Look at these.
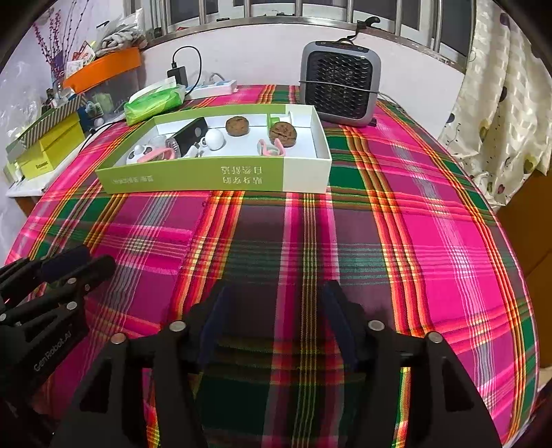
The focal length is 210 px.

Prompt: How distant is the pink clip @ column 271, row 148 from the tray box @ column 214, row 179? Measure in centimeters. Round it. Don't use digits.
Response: Seven centimetres

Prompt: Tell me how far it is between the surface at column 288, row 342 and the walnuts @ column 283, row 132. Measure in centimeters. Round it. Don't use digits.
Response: Twenty centimetres

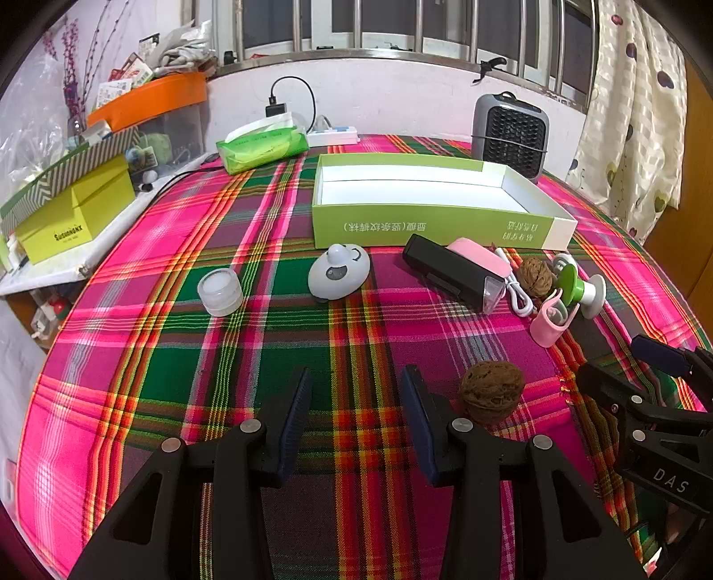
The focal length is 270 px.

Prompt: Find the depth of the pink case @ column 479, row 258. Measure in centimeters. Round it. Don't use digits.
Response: Sixteen centimetres

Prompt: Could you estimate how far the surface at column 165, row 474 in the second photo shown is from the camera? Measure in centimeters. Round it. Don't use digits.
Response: Five centimetres

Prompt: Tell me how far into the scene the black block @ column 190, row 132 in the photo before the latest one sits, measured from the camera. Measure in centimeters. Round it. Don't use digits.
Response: Twenty-three centimetres

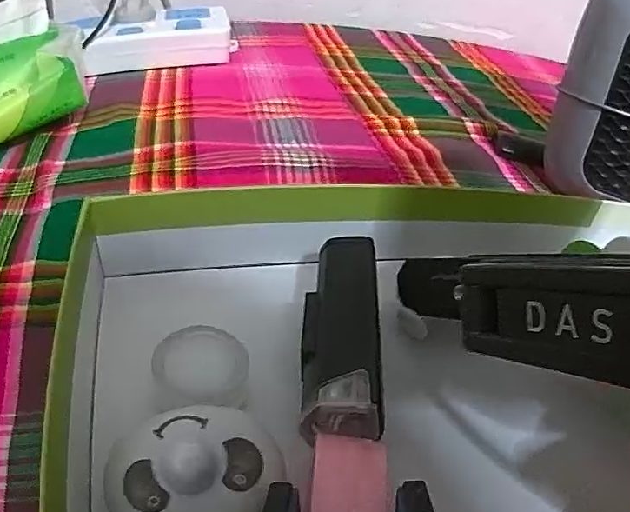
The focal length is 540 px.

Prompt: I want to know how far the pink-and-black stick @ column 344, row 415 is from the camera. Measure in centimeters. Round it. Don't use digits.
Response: Thirteen centimetres

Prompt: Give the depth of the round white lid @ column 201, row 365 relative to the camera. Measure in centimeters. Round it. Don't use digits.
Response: Fourteen centimetres

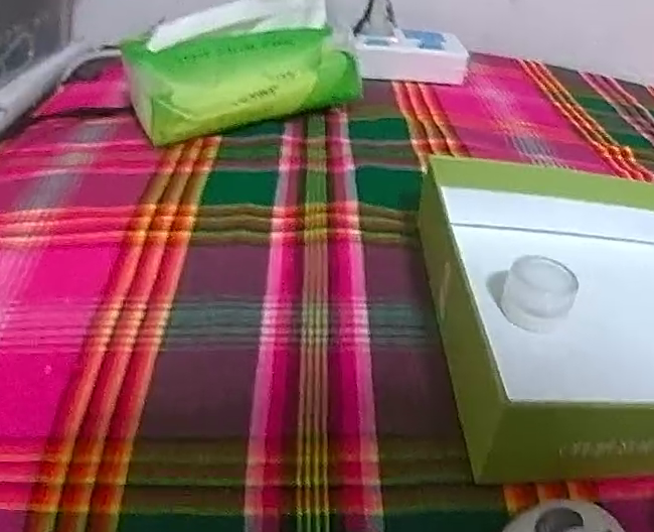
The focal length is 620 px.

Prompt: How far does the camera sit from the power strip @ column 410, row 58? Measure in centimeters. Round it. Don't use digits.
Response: Forty-five centimetres

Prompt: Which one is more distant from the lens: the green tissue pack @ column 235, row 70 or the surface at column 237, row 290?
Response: The green tissue pack @ column 235, row 70

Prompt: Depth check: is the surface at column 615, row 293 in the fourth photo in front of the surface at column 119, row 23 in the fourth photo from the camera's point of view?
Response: Yes

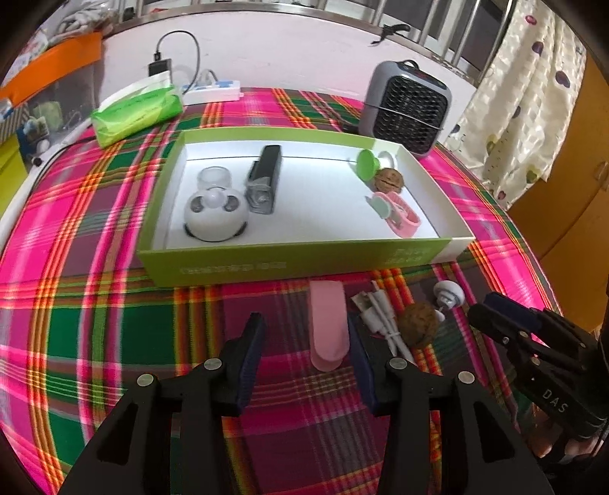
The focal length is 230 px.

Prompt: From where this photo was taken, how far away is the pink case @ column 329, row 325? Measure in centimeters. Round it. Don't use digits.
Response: Eleven centimetres

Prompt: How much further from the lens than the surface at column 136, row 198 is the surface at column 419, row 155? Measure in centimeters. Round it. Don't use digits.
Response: Twelve centimetres

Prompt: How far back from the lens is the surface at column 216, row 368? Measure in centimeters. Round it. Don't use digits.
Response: Seven centimetres

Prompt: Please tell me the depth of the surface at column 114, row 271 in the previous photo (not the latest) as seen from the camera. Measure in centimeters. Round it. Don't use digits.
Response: Twenty-five centimetres

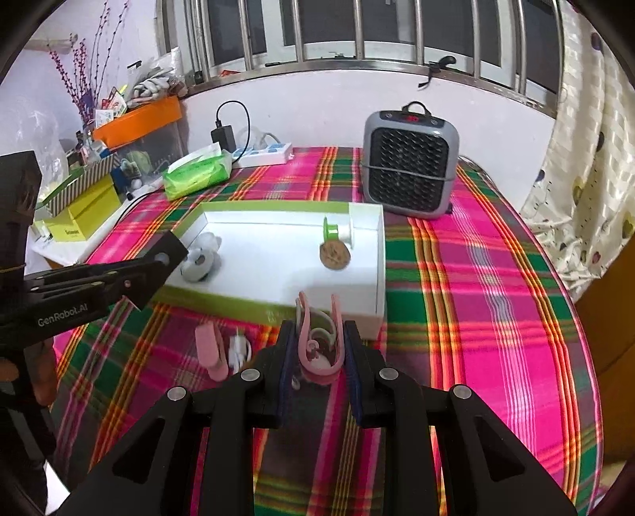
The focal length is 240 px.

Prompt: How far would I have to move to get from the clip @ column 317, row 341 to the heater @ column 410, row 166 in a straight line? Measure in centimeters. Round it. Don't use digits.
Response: Twenty-three centimetres

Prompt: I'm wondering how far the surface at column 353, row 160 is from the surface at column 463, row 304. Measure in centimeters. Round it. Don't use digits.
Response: Thirty-seven centimetres

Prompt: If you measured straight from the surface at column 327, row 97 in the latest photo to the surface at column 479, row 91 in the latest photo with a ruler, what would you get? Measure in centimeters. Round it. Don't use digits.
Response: Thirty-seven centimetres

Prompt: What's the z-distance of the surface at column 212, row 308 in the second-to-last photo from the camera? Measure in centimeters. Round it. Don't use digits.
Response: Thirteen centimetres

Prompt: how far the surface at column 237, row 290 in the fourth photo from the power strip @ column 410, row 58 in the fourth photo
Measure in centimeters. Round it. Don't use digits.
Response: Twenty-eight centimetres

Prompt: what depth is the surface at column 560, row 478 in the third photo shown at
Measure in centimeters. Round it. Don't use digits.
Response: Fourteen centimetres

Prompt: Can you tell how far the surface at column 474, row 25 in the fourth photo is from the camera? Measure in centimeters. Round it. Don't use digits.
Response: Fifty-eight centimetres

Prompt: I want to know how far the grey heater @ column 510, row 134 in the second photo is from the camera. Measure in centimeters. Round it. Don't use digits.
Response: Twenty-eight centimetres

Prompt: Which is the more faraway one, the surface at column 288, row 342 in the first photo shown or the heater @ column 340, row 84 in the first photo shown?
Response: The heater @ column 340, row 84 in the first photo shown

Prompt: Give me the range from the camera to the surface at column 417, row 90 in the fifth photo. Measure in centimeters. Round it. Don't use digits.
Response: Twenty-one centimetres

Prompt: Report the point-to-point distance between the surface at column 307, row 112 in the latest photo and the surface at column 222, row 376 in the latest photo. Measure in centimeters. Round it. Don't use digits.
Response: Fifty-eight centimetres

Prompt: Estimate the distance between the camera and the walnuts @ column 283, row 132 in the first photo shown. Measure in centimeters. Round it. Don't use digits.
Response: Twenty-one centimetres

